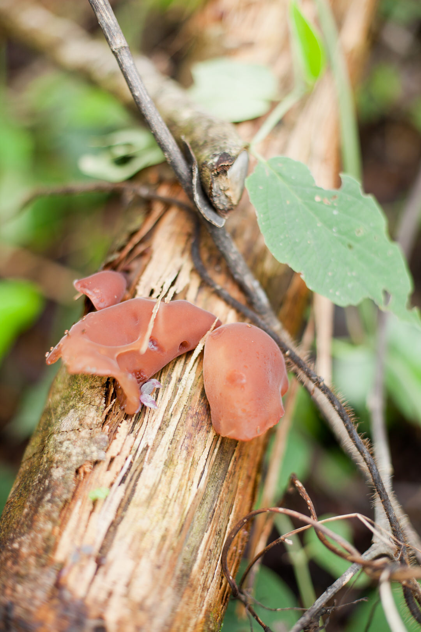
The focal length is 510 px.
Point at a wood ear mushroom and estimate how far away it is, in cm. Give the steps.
Position in the image: (126, 341)
Edge pixels: (46, 363), (220, 321)
Apparent size = √((220 - 46)² + (363 - 321)²) = 179 px
Real size ≈ 5.7 cm
Distance from the camera = focal length × real size / apparent size = 510 × 5.7 / 179 = 16.2 cm
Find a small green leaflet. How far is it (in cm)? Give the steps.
Position in the image: (233, 88)
Edge pixels: (193, 82), (276, 96)
Apparent size = √((276 - 193)² + (96 - 82)²) = 84 px
Real size ≈ 4.0 cm
Distance from the camera = focal length × real size / apparent size = 510 × 4.0 / 84 = 24.3 cm
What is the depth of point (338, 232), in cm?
18.8
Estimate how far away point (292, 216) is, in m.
0.18
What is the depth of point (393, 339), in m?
0.29
